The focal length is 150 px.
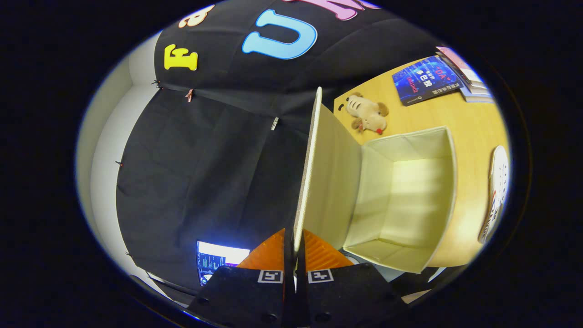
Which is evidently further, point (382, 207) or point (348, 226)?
point (382, 207)

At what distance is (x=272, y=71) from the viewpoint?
65.7 cm

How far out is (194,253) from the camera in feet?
2.154

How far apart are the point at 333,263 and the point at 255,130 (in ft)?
3.387

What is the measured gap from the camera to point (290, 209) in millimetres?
1002

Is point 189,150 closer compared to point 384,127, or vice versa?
point 384,127

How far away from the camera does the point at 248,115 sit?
978 mm

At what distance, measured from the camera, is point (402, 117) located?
37.9 centimetres

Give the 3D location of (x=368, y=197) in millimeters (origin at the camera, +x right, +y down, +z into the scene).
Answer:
(160, 71, 297)

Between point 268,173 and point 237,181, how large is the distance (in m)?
0.212

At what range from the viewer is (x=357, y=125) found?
511mm

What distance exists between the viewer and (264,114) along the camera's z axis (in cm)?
102.2

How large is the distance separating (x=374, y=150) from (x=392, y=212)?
0.202 metres

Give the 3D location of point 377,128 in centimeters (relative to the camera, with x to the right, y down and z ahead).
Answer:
(28.0, -16.3, 43.7)

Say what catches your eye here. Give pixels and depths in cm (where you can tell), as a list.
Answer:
- light wooden table [473, 132]
- small plush dog [368, 114]: 45.6 cm
- storage box [409, 200]: 29.7 cm
- lit screen [221, 259]: 66.0 cm

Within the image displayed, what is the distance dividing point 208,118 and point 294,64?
0.696 metres

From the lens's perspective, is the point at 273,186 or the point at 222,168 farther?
the point at 273,186

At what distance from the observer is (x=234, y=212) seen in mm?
849
